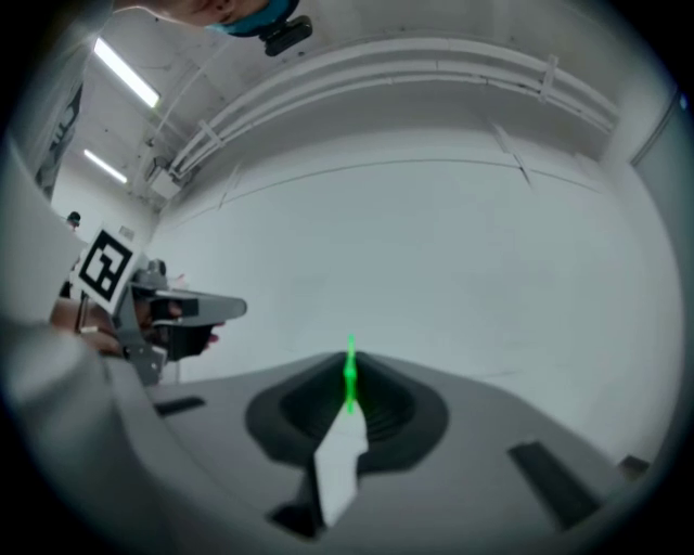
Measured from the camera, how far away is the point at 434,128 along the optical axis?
0.854 m

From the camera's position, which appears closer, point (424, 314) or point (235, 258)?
point (424, 314)

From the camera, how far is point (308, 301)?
713 millimetres

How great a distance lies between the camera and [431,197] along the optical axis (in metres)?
0.696

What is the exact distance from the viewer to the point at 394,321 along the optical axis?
588mm

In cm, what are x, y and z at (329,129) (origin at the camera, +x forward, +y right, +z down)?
(118.4, -18.7, -127.3)

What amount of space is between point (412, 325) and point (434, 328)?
0.080 meters

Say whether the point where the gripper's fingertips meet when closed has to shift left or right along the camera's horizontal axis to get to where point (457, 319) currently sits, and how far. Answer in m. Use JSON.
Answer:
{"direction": "right", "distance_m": 0.397}

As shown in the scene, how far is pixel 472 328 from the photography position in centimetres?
49.4

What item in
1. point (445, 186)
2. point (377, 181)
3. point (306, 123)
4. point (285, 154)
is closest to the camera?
point (445, 186)

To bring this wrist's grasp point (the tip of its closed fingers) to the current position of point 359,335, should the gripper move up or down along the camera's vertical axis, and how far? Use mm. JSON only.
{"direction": "down", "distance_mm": 194}

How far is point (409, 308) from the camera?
586 millimetres

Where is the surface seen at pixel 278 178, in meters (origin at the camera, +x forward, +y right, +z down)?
(1.102, -0.555, -0.722)

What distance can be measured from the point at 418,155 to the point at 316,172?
2.136 feet

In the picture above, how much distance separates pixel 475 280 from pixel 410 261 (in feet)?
0.881

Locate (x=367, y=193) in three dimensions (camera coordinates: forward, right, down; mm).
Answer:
(805, 89, -410)

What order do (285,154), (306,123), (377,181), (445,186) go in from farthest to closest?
(306,123), (285,154), (377,181), (445,186)

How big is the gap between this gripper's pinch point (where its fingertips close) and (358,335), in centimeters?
54.0

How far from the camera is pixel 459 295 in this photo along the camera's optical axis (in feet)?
1.788

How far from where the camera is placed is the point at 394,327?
580 millimetres

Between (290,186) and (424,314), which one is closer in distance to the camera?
(424,314)

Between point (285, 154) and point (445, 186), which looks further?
point (285, 154)

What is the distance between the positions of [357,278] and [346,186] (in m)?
0.537

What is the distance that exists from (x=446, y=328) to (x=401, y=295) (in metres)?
0.207

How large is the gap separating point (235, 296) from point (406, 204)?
107.5 centimetres

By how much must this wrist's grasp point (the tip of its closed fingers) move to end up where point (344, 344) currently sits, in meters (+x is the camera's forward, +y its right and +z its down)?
(0.506, -0.016, 0.233)

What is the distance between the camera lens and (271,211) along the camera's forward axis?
987 mm
